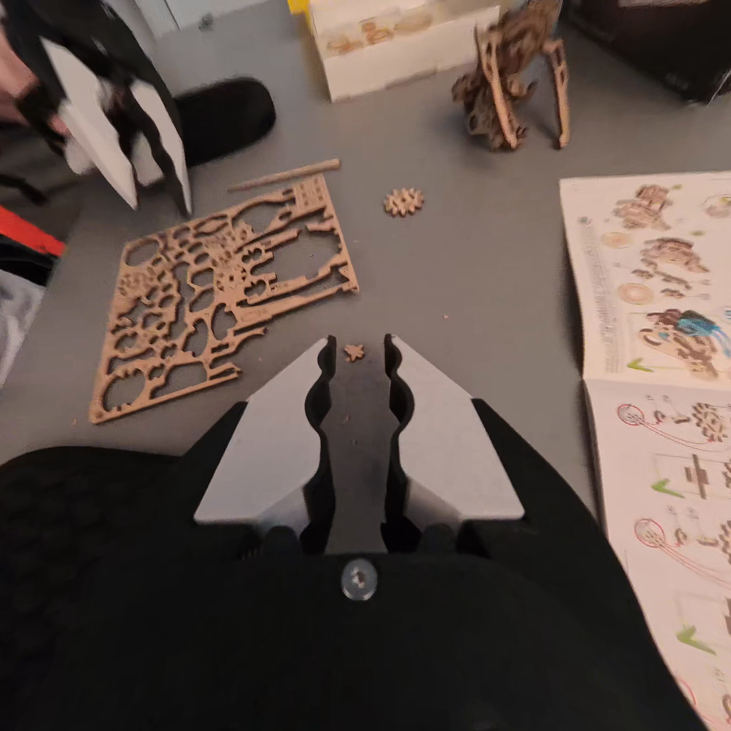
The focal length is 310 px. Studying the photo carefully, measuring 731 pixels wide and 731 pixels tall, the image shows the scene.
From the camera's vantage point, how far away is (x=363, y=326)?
18.9cm

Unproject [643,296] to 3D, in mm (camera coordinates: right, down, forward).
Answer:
(142, -35, 157)

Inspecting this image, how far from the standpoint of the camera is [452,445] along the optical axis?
7.9cm

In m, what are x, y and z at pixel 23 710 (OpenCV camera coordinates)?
(-0.126, 0.128, 0.113)

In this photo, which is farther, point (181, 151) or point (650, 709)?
point (181, 151)

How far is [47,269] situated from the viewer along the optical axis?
1.481ft

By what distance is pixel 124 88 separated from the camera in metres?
0.25

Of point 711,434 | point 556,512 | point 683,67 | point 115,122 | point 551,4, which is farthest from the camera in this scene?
point 115,122

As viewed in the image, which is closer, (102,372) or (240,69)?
(102,372)

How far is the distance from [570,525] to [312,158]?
0.32m

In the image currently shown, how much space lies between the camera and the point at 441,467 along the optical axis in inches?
2.89

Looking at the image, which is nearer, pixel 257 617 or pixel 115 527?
pixel 257 617

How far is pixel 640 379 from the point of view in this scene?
145 mm

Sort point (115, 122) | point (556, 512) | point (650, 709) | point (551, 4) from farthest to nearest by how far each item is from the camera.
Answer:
point (115, 122) > point (551, 4) > point (556, 512) > point (650, 709)

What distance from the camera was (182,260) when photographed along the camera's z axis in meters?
0.24

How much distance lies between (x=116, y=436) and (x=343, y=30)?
0.53 m

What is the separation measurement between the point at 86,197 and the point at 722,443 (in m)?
0.52

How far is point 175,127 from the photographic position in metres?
0.26

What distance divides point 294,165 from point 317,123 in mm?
67

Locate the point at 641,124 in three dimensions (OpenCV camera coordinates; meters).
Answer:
(0.202, -0.176, 0.226)

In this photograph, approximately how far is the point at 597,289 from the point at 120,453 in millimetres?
269

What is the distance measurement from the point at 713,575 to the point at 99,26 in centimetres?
47.3

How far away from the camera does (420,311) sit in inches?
7.37
